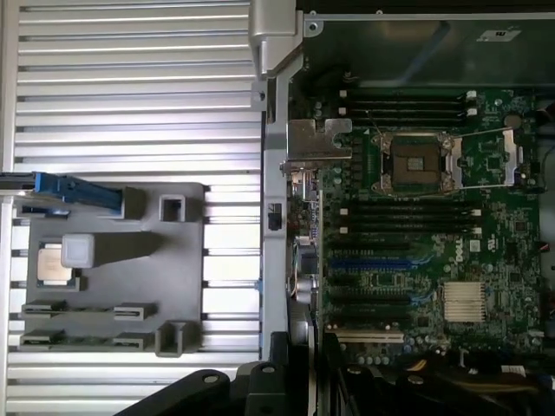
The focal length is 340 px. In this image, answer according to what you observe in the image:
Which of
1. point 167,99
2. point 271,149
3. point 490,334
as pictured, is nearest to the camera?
point 271,149

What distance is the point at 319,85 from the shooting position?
15.22 inches

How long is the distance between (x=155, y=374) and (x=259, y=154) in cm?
29.9

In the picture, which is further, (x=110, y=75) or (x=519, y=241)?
(x=110, y=75)

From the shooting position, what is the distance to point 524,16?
270mm

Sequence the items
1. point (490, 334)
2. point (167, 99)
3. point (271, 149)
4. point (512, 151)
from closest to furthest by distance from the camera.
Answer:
point (271, 149)
point (512, 151)
point (490, 334)
point (167, 99)

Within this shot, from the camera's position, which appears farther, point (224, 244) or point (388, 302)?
point (224, 244)

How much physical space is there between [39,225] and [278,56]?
36.7cm

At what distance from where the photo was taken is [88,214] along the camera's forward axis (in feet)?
1.388

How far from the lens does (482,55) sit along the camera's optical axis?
0.327 metres

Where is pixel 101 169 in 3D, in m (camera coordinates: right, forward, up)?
(-0.224, 0.433, 0.055)

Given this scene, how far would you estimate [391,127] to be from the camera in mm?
399

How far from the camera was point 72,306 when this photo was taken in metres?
0.416

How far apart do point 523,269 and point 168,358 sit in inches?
16.92

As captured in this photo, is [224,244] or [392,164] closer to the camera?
[392,164]

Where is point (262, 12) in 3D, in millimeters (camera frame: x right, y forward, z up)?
(-11, 259, 153)

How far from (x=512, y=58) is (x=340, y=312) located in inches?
12.50

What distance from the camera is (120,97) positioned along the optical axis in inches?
17.21

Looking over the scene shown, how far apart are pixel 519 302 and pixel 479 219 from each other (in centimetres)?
10.4

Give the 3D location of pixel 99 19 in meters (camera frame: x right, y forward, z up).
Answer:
(-0.232, 0.442, 0.253)

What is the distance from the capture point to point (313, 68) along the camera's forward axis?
356 mm

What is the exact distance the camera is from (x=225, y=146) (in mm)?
429

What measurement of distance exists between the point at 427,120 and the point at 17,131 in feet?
1.693
